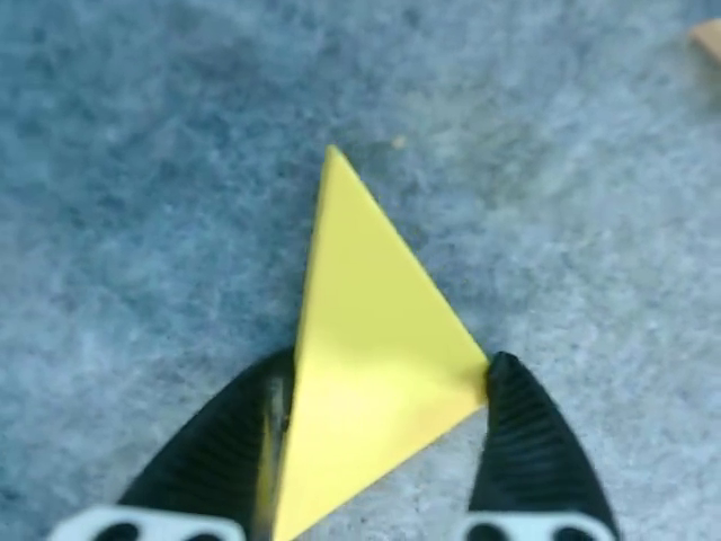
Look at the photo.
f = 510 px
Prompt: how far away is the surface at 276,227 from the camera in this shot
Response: 3.8 in, roughly.

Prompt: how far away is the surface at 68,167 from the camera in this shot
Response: 3.6 in, roughly.

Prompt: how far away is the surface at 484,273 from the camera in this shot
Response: 4.0 in, roughly.

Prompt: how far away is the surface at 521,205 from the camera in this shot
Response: 3.7 in, roughly.

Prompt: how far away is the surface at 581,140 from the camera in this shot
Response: 3.5 in, roughly.

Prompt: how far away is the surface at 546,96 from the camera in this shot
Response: 3.4 in, roughly.

